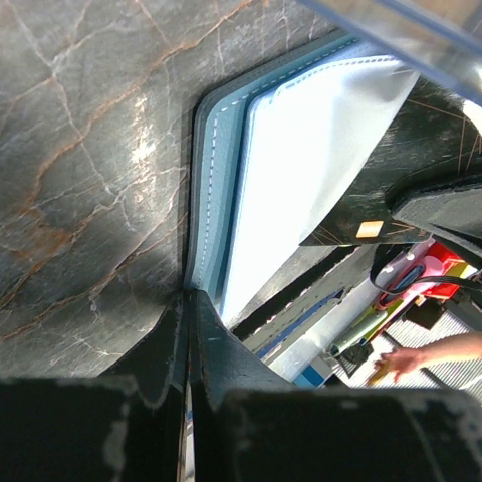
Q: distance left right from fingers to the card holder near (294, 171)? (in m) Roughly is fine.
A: right: 0.03
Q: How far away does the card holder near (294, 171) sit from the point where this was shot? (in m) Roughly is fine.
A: 0.12
